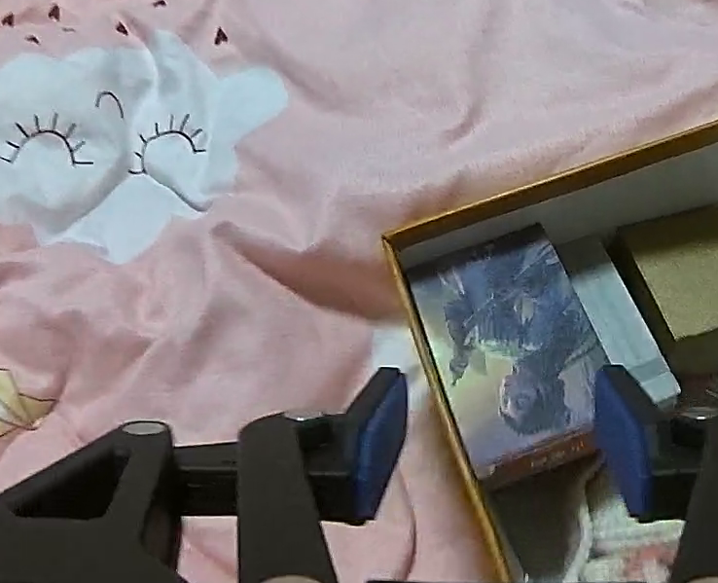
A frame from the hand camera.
Input: how far is pixel (156,174) from pixel (273,127) in real life
Roughly is fine.
Output: roughly 9 cm
Input: How far off is pixel (306,449) from whoever took this picture? Roughly is fine.
Output: roughly 10 cm
Input: what is distance of pixel (81,361) to the camera
Roughly is fine.
Output: roughly 36 cm
Input: what is distance between pixel (81,361) and pixel (338,279)
Roughly is fine.
Output: roughly 14 cm
Input: Let me know the depth of pixel (555,39). Roughly is fine.
Output: roughly 37 cm
